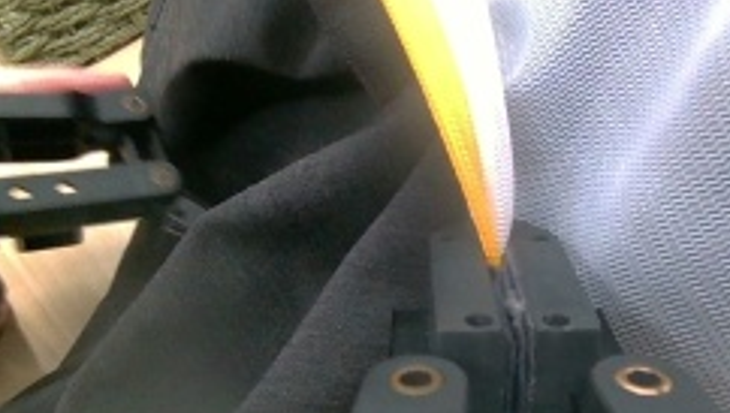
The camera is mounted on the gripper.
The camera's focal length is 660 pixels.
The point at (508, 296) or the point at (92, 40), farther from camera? The point at (92, 40).
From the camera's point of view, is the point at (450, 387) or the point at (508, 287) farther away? The point at (508, 287).
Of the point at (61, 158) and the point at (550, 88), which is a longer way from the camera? The point at (61, 158).
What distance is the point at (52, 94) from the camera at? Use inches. 7.3 inches.
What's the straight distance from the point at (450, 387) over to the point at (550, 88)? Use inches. 2.7 inches.
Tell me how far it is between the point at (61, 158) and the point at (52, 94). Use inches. 0.7 inches.
